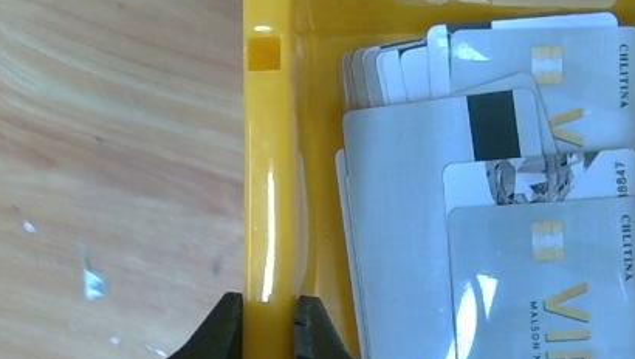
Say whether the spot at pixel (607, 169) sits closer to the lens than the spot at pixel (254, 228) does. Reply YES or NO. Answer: NO
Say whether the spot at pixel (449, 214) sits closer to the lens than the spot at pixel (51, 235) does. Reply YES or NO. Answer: YES
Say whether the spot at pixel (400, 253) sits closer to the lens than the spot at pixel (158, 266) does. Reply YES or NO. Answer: YES
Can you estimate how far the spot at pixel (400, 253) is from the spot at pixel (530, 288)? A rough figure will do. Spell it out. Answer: three centimetres
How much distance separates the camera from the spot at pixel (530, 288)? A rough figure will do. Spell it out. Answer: seventeen centimetres
